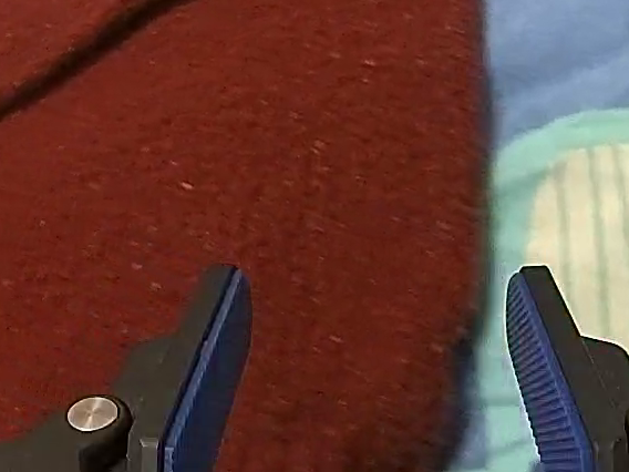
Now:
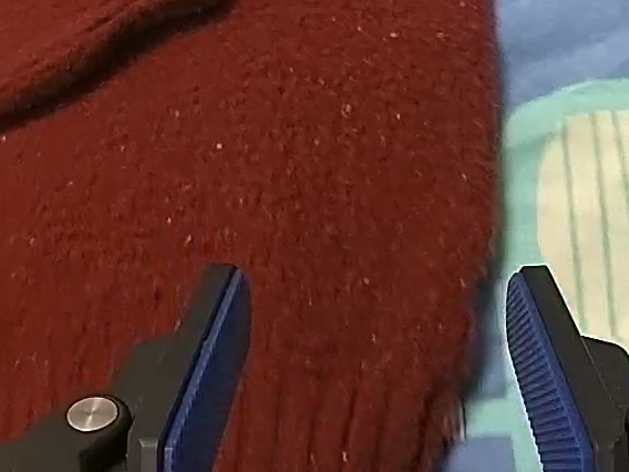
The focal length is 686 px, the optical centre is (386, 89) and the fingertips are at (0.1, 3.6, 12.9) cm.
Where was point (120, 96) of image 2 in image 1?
[95, 127]
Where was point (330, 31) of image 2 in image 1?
[305, 58]
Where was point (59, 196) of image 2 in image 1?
[33, 234]
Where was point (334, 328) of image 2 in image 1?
[301, 390]
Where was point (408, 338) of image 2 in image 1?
[376, 406]
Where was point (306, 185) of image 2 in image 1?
[274, 230]
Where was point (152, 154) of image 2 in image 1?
[123, 191]
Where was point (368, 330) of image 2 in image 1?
[335, 394]
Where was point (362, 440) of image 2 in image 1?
out of view
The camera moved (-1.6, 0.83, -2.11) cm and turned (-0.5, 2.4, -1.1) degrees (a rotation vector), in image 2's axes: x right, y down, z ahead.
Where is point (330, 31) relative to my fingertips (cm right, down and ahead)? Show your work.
Match in image 1: (305, 58)
Lens distortion: small
With the camera's turn undone = (305, 58) rotated by (0.5, -2.4, 1.1) degrees = (276, 50)
Disparity in x = 276 − 330 = -54 px
Pixels from centre = 276 − 386 = -110 px
Depth = (focal length × move right − pixels from centre × move ahead) ÷ disparity = (686 × (-1.6) − (-110) × (-2.11)) ÷ (-54) = (-1097.6 − 232.1) ÷ (-54) = -1329.7 ÷ (-54) = 24.6 cm
Right of the camera = (x − centre x) × depth ÷ focal length = (330 − 386) × 24.6 ÷ 686 = -2.0 cm
Down from the camera = (y − centre y) × depth ÷ focal length = (31 − 89) × 24.6 ÷ 686 = -2.1 cm
From the fingertips = (right, down, depth) − fingertips = (-2.0, -2.1, 24.6) − (0.1, 3.6, 12.9) = (-2.1, -5.7, 11.7) cm
Between the fingers? no
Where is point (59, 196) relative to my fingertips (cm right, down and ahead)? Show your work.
Match in image 1: (33, 234)
Lens distortion: too large to triangulate
Depth ≈ 24.9 cm
Right of the camera ≈ -13.1 cm
Down from the camera ≈ 4.3 cm
From the fingertips = (right, down, depth) − fingertips = (-13.1, 4.3, 24.9) − (0.1, 3.6, 12.9) = (-13.2, 0.7, 12.0) cm
Between the fingers? no
